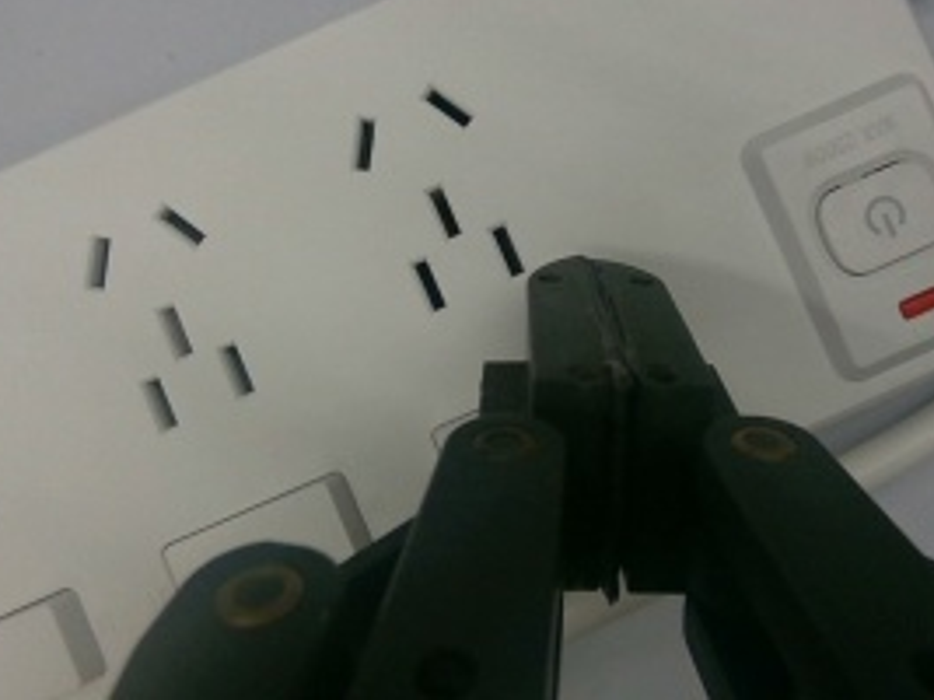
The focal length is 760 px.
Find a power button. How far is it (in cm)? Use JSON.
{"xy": [883, 215], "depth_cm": 10.9}
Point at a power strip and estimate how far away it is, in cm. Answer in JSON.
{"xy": [131, 362], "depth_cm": 11.4}
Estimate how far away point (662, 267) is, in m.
0.111
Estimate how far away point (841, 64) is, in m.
0.112
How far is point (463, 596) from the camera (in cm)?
5.4
